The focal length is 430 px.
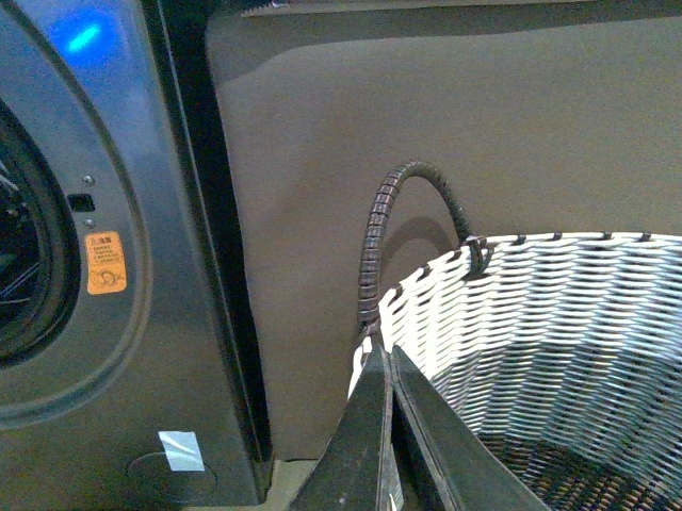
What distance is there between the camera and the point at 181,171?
1.035 ft

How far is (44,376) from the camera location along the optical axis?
0.417m

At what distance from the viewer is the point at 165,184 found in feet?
1.039

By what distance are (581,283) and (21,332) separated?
19.94 inches

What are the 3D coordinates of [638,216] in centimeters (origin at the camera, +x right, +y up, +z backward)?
(24.5, 3.6, -34.6)

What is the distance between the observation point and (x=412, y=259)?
36.6cm

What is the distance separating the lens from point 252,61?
29.4cm

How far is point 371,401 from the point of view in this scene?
2.99 inches

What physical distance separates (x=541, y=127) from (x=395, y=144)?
0.109 m

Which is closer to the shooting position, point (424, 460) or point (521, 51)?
point (424, 460)

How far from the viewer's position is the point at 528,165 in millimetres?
326

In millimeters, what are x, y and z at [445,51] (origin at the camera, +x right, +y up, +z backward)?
(72, 144, -289)

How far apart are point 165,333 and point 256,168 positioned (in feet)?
0.570

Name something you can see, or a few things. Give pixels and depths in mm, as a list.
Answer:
- dark arched handle (376, 229): 228 mm
- machine (118, 352): 396 mm
- woven basket (554, 320): 376 mm

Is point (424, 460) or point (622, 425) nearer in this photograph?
point (424, 460)

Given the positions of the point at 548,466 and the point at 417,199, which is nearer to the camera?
the point at 548,466

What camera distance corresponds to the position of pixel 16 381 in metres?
0.419
